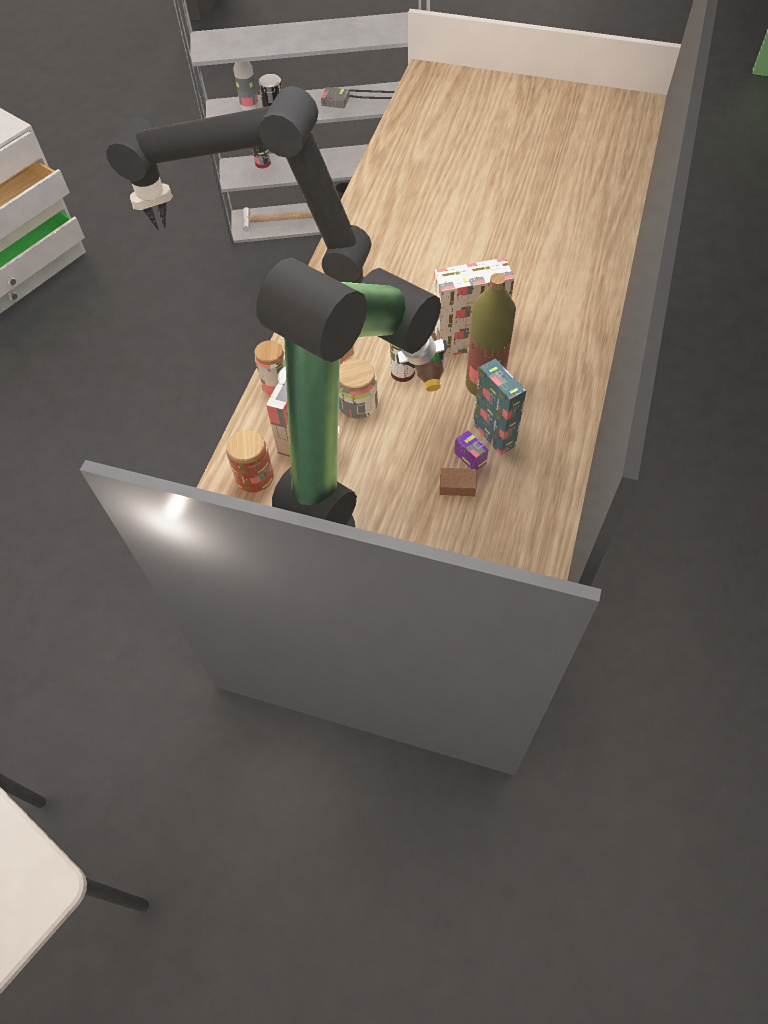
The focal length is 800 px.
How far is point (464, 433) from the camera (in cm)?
167.9
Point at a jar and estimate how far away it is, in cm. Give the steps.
Location: (250, 461)
Opposite edges: (240, 431), (260, 490)
Apparent size = sqrt((260 - 240)^2 + (490 - 431)^2) = 62 px
Physical size: about 13.2 cm
Depth = focal length * physical size / apparent size = 800 * 13.2 / 62 = 170.3 cm
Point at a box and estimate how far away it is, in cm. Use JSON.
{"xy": [498, 406], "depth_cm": 160.8}
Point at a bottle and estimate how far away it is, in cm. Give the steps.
Location: (490, 329)
Opposite edges: (470, 332), (511, 336)
Apparent size = sqrt((511 - 470)^2 + (336 - 332)^2) = 41 px
Physical size: about 8.4 cm
Depth = focal length * physical size / apparent size = 800 * 8.4 / 41 = 163.9 cm
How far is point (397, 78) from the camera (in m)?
3.624
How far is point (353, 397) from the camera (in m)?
1.705
